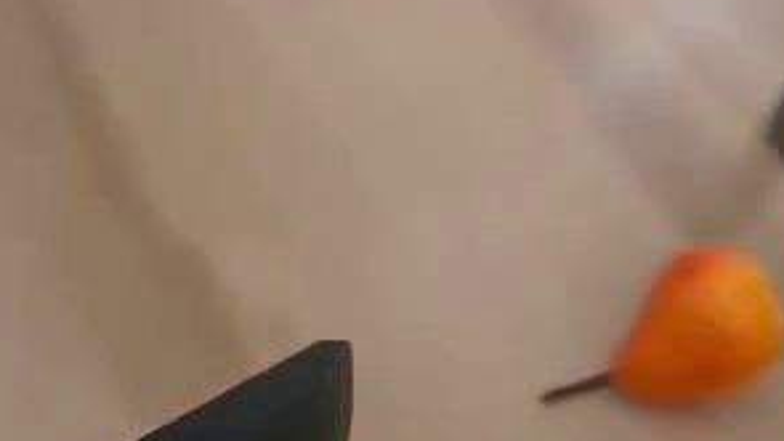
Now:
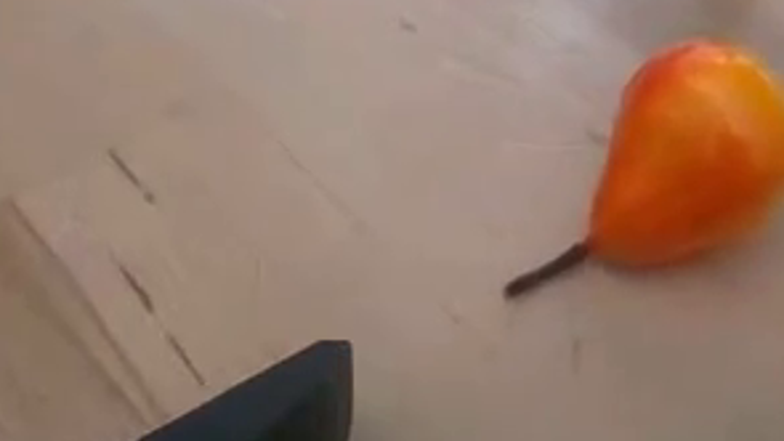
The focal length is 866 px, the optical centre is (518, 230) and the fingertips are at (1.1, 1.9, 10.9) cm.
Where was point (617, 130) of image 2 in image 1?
[647, 297]
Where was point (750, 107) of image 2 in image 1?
[747, 307]
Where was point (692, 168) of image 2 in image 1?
[697, 343]
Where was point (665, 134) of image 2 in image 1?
[683, 311]
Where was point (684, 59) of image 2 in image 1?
[704, 260]
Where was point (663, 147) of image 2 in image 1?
[679, 319]
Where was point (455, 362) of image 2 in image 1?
out of view
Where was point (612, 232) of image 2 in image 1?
[630, 372]
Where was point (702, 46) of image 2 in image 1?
[720, 253]
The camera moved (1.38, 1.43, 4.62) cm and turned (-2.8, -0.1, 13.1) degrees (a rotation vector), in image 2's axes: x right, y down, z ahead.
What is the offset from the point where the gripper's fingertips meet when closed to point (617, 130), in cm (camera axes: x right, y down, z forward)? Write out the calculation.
Same point in image 1: (647, 297)
Lens distortion: small
Without the rotation = (647, 297) rotated by (2.8, 0.1, -13.1) degrees = (655, 224)
Parallax in y = 224 - 130 = 94 px
Pixels from centre = 224 - 230 = -6 px
Depth = (focal length * move down - pixels from centre * move ahead) / parallax = (866 * 1.43 - (-6) * 4.62) / 94 = (1238.38 - (-27.72)) / 94 = 1266.1 / 94 = 13.5 cm
Right of the camera = (x - centre x) * depth / focal length = (617 - 518) * 13.5 / 866 = 1.5 cm
Down from the camera = (y - centre y) * depth / focal length = (130 - 230) * 13.5 / 866 = -1.6 cm
From the fingertips = (right, down, depth) - fingertips = (1.5, -1.6, 13.5) - (1.1, 1.9, 10.9) = (0.4, -3.5, 2.6) cm
Between the fingers? no
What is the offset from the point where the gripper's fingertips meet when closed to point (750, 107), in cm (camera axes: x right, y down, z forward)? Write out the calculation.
Same point in image 1: (747, 307)
Lens distortion: small
Without the rotation = (747, 307) rotated by (2.8, 0.1, -13.1) degrees = (755, 211)
Parallax in y = 211 - 107 = 104 px
Pixels from centre = 211 - 230 = -19 px
Depth = (focal length * move down - pixels from centre * move ahead) / parallax = (866 * 1.43 - (-19) * 4.62) / 104 = (1238.38 - (-87.78)) / 104 = 1326.16 / 104 = 12.8 cm
Right of the camera = (x - centre x) * depth / focal length = (750 - 518) * 12.8 / 866 = 3.4 cm
Down from the camera = (y - centre y) * depth / focal length = (107 - 230) * 12.8 / 866 = -1.8 cm
From the fingertips = (right, down, depth) - fingertips = (3.4, -1.8, 12.8) - (1.1, 1.9, 10.9) = (2.3, -3.7, 1.9) cm
Between the fingers? no
